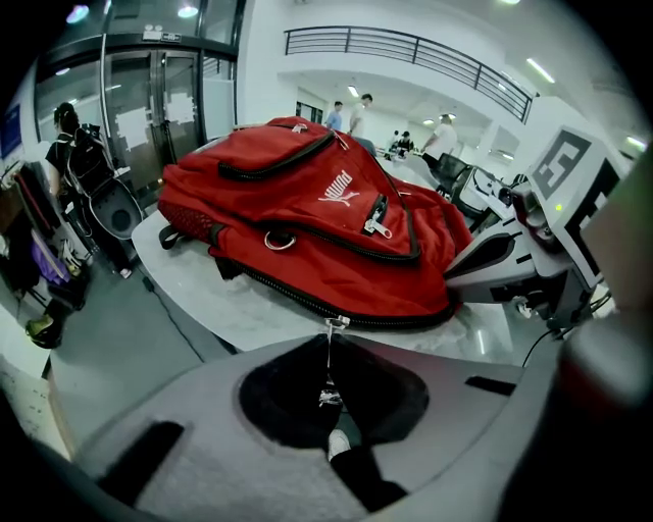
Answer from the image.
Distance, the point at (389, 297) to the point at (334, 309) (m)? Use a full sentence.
As the crow flies, the point at (389, 297) to the point at (334, 309) is 0.047 metres.
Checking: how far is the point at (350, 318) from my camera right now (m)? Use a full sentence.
The point at (350, 318) lies at roughly 0.121 metres from the camera.
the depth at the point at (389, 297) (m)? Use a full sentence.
As far as I can tell, the point at (389, 297) is 0.122 metres from the camera.
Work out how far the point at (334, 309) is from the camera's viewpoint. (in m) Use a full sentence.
The picture puts the point at (334, 309) at a depth of 0.123 metres.
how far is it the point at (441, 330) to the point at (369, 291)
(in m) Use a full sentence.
The vector from the point at (441, 330) to the point at (369, 291) has a length of 0.092 metres.
